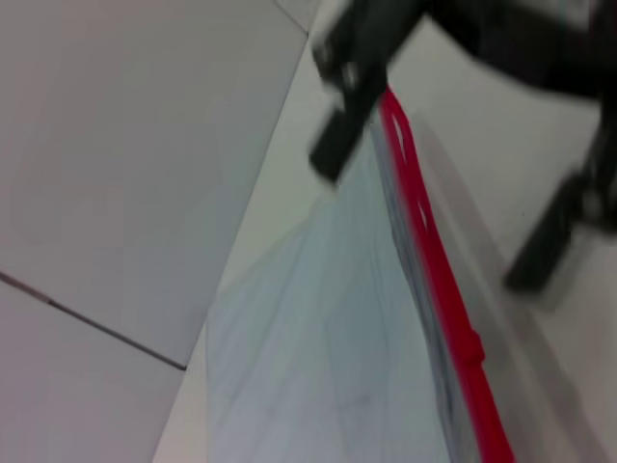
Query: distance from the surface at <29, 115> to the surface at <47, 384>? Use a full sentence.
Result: The distance separating the surface at <29, 115> and the surface at <47, 384> is roughly 5.9 inches.
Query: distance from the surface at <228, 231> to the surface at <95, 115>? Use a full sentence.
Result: The distance separating the surface at <228, 231> and the surface at <95, 115> is roughly 5.4 inches.
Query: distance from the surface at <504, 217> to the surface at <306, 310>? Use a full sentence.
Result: The distance separating the surface at <504, 217> and the surface at <306, 310> is roughly 5.2 inches.
